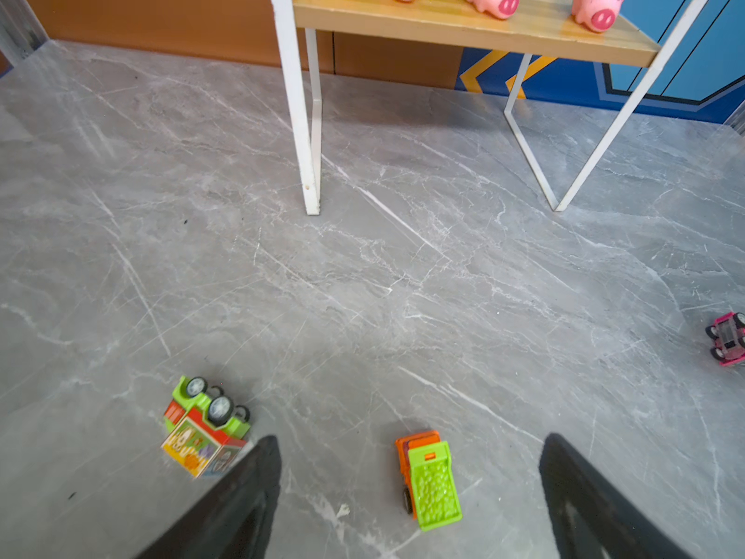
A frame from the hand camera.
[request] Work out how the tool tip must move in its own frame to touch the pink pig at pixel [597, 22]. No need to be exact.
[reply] Right 6 inches, up 6 inches and forward 9 inches.
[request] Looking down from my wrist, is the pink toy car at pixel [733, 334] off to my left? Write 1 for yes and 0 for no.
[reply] 0
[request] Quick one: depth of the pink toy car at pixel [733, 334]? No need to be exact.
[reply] 11 inches.
